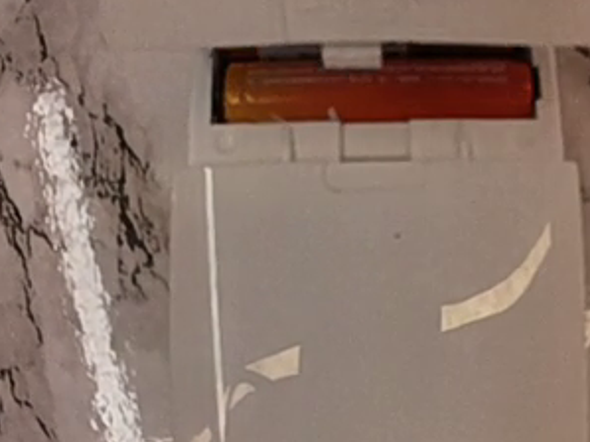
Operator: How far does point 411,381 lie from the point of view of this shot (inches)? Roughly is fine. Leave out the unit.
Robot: 3
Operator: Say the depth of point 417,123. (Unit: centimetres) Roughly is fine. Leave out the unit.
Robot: 9
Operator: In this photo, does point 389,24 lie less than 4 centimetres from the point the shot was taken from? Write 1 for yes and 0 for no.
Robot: 0
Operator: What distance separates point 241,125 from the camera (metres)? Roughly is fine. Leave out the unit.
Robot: 0.09
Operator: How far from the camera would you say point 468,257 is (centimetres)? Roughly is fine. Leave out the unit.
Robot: 8
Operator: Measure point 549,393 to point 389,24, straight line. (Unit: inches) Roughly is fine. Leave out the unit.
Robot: 2
